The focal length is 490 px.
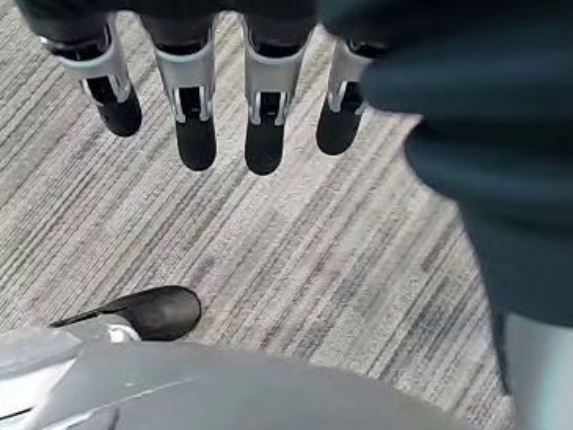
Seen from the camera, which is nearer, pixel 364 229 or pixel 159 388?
pixel 159 388

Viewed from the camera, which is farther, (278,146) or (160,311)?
(160,311)

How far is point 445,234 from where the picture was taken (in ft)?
2.06

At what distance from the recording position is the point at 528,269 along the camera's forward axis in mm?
68

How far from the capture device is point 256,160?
209 mm

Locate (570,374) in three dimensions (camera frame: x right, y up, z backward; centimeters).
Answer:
(4.1, -2.3, -7.2)

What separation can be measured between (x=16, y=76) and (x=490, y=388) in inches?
26.16

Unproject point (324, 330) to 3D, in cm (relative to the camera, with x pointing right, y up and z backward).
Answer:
(4.4, -13.5, -56.7)

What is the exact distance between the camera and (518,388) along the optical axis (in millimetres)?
78

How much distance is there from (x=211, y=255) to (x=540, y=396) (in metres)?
0.50

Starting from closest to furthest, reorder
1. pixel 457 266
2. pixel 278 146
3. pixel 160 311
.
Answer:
1. pixel 278 146
2. pixel 160 311
3. pixel 457 266

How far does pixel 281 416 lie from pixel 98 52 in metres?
0.11

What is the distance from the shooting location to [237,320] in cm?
55.0

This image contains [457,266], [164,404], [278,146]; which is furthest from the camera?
[457,266]

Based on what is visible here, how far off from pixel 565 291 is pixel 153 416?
0.12 meters

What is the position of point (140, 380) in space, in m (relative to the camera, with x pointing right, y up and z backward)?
(-0.060, -0.068, -0.191)

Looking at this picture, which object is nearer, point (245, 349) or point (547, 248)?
point (547, 248)

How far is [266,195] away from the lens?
0.59 meters

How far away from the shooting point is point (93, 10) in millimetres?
88

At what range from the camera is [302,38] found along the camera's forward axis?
0.14 meters

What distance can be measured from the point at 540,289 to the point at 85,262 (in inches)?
21.09

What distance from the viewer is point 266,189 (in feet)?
1.95

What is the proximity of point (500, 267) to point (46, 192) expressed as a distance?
22.18 inches
